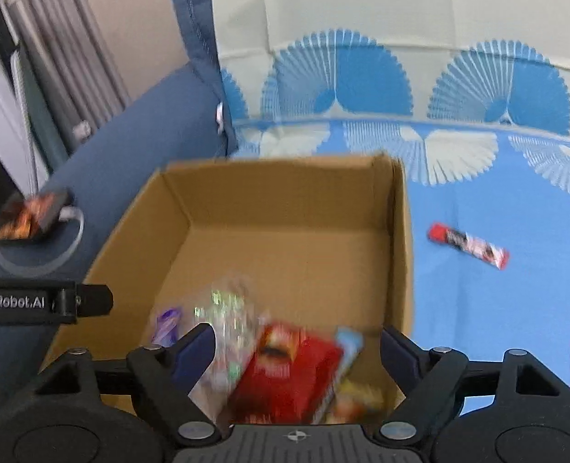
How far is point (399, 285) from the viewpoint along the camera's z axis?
0.248 metres

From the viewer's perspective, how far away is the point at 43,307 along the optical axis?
130 mm

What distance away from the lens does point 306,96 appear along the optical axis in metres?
0.556

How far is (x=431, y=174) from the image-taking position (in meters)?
0.455

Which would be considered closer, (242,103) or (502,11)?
(502,11)

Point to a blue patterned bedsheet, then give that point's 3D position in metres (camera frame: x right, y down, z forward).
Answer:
[507,310], at (0.227, 0.078, 0.291)

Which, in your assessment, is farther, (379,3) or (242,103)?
(242,103)

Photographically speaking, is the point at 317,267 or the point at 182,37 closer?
the point at 317,267

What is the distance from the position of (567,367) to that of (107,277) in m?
0.459

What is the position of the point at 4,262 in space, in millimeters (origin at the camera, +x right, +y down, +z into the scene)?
(-311, 29, 284)

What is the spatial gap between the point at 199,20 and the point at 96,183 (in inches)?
13.76

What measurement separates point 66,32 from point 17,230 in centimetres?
67.5

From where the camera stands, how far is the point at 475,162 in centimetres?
45.0

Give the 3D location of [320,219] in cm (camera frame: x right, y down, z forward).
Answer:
(4.0, -1.3, 38.2)

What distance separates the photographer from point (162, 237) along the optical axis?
0.387 meters

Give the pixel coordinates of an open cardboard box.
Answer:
(398,237)

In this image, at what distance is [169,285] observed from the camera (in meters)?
0.379

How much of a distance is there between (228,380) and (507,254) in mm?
328

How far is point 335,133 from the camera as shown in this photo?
0.570 meters
